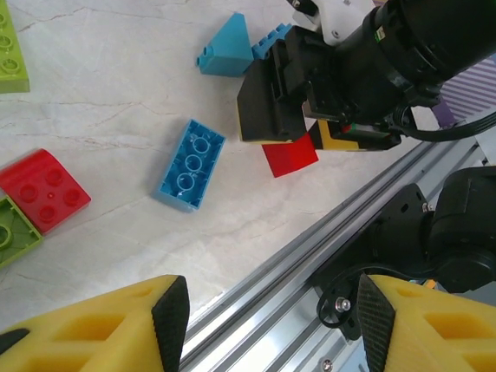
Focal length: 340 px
Would light from a torch held at the lime green plastic brick at x=18, y=237 have to travel left or right across the picture to reach the blue brick at x=187, y=174? Answer: Right
To drag a cursor across this photo from the lime green plastic brick at x=18, y=237 to the blue brick at x=187, y=174, which way would you move the mouse, left or right? Answer: Right
